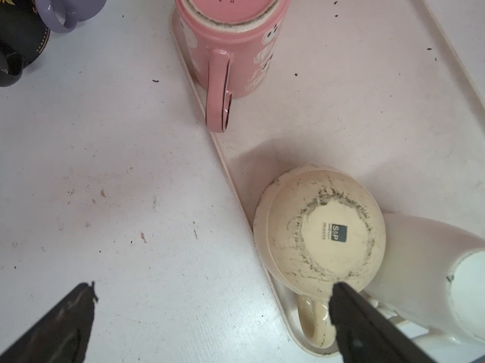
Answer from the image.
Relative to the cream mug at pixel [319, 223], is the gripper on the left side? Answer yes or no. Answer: Yes
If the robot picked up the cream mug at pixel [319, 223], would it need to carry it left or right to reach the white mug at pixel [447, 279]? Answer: Right
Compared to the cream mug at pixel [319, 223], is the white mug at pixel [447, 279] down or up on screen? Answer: Down
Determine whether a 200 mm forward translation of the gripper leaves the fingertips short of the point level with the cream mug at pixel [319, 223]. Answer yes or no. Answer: No
